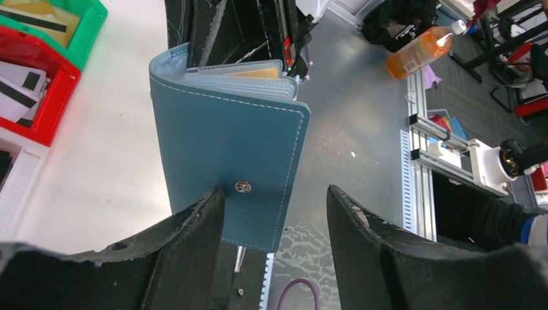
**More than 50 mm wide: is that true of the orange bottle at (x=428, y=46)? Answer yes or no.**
yes

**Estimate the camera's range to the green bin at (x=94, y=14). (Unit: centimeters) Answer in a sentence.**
Seen from the camera, the green bin at (x=94, y=14) lies at a depth of 42.5 cm.

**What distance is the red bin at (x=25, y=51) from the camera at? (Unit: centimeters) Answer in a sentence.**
The camera sees the red bin at (x=25, y=51) at a depth of 35.5 cm.

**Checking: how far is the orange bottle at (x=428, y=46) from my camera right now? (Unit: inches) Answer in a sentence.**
From the viewpoint of this photo, the orange bottle at (x=428, y=46) is 28.6 in away.

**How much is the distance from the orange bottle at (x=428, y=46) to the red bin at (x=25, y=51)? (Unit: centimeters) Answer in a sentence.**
The straight-line distance between the orange bottle at (x=428, y=46) and the red bin at (x=25, y=51) is 82.2 cm.

